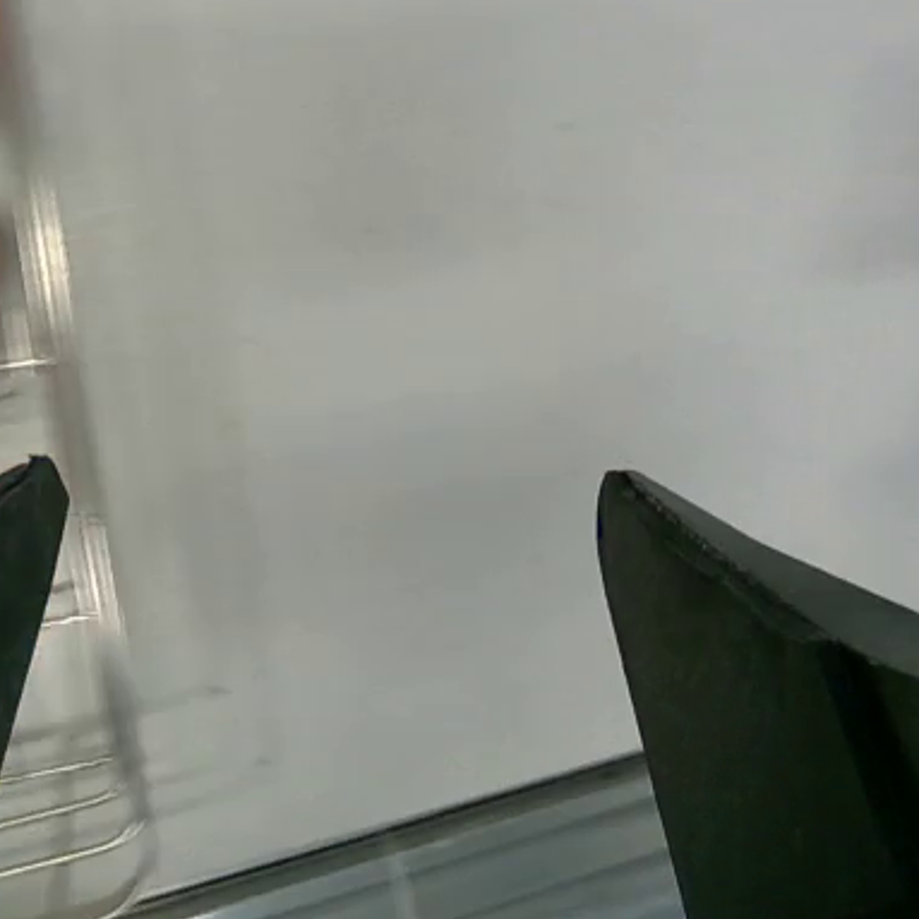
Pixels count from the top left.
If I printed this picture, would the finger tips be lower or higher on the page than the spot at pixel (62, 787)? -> In the picture, the finger tips appear higher than the spot at pixel (62, 787).
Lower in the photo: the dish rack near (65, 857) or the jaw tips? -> The dish rack near (65, 857) is lower in the photo.
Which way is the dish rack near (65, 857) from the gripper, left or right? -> Left, that's it.
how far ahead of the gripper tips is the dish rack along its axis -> About 1.5 cm.
